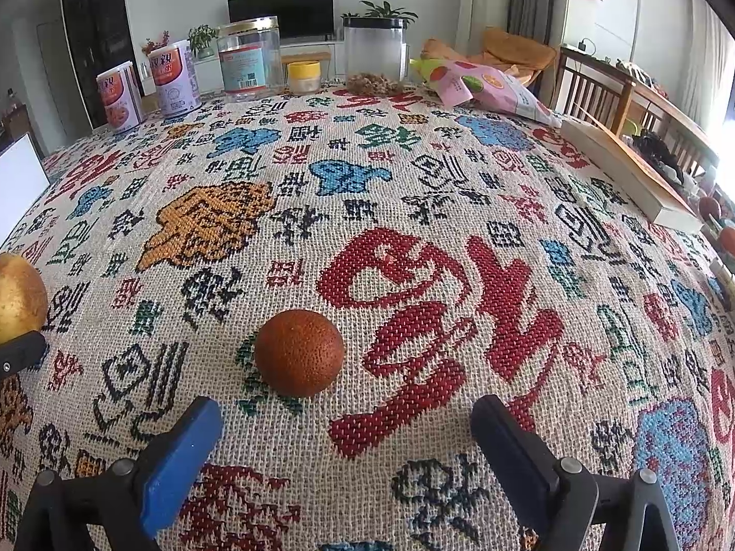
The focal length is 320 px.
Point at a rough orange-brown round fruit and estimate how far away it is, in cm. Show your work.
Pixel: (300, 350)
Endpoints: (267, 321), (330, 383)
Span in the image = sqrt((330 - 267)**2 + (383 - 321)**2) = 88 px
Real span ~ 3.2 cm
Depth = focal length * real span / span in the image = 320 * 3.2 / 88 = 11.6 cm
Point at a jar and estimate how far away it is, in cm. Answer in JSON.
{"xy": [249, 46], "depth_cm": 29.5}
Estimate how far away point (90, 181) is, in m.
0.258
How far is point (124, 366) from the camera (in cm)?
12.3
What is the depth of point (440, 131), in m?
0.270
